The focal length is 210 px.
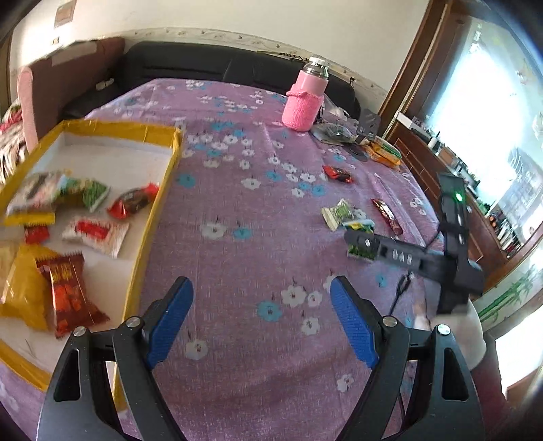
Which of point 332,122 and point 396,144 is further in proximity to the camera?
point 396,144

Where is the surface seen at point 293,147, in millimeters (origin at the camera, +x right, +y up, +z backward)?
(61, 143, -381)

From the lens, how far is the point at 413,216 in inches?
14.61

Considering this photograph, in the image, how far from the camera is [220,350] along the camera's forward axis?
141 millimetres

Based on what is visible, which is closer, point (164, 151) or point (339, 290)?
point (339, 290)

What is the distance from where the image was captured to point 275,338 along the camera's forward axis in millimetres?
160

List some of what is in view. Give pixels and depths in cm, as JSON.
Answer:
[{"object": "yellow-rimmed tray", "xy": [163, 190], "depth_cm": 18.1}, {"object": "pink-sleeved bottle", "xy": [305, 98], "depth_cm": 39.6}, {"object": "packet", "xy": [358, 253], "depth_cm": 24.8}]

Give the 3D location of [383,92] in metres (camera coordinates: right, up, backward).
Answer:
(1.119, 1.193, -1.393)

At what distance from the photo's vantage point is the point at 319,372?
0.145 metres

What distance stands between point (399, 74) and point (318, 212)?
1.726 meters

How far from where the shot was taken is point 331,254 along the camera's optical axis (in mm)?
243

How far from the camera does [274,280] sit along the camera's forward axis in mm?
199

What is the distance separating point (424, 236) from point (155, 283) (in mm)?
464

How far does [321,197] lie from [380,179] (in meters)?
0.225

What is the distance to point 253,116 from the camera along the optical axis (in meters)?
0.451

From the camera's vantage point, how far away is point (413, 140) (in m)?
0.995

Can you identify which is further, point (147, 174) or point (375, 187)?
point (375, 187)

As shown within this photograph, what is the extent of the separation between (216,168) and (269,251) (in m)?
0.144
